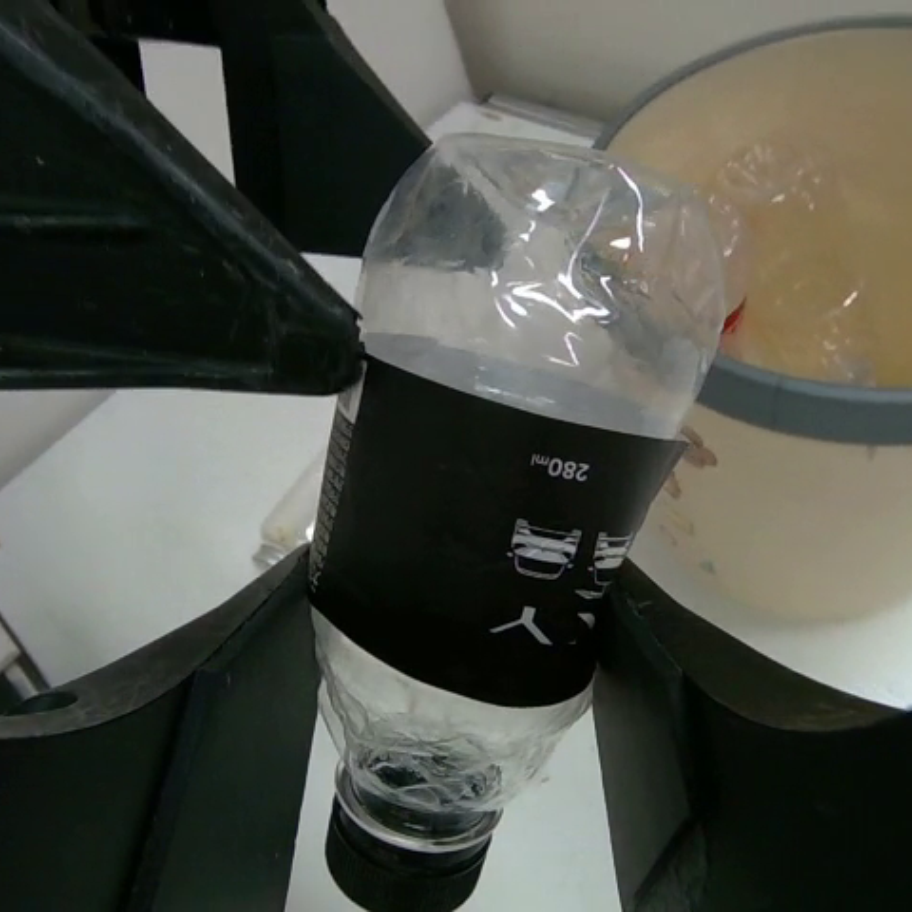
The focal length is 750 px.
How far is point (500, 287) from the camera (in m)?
0.101
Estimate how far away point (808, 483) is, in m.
0.301
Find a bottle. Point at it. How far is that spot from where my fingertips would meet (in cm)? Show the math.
Where the fingertips would meet: at (458, 558), depth ≈ 14.9 cm
Bottle: at (542, 304), depth ≈ 10.0 cm
Ahead = object depth − fingertip depth = 10.0 − 14.9 = -4.9 cm
Right of the fingertips ≈ 1.3 cm
Down from the fingertips ≈ -4.0 cm
Distance = √(ahead² + right² + down²) = √((-4.9)² + 1.3² + (-4.0)²) = 6.5 cm
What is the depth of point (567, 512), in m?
0.103
